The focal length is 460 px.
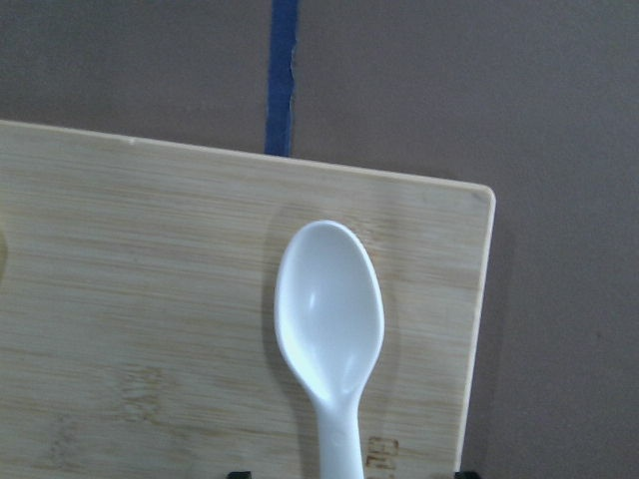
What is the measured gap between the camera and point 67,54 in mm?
162

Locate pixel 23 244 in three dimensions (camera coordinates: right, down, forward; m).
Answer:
(-0.095, 0.001, 0.149)

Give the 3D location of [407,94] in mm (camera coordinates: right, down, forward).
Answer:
(31, -52, 164)

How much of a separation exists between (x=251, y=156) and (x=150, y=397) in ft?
0.28

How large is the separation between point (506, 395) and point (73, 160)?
167 mm

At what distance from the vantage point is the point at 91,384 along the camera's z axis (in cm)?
15.0

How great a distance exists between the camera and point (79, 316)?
0.490 ft

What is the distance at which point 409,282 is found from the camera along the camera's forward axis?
150 mm

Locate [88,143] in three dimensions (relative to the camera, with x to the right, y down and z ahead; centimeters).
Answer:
(-7.4, -3.2, 14.9)

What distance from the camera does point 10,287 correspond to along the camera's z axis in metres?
0.15

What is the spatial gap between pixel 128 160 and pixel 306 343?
0.268 ft

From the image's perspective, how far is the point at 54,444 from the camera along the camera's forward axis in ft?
0.49

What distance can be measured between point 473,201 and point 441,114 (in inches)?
1.38

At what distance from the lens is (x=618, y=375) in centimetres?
16.5

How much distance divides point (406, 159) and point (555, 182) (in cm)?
5.3

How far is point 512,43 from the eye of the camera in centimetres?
16.4

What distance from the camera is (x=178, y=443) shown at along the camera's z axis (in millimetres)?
150
